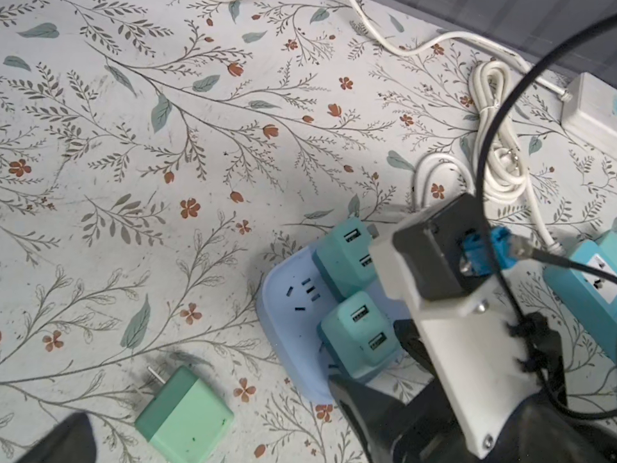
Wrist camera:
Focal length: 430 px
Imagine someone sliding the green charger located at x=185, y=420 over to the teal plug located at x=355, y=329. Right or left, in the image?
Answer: right
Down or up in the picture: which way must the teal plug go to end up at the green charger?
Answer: down
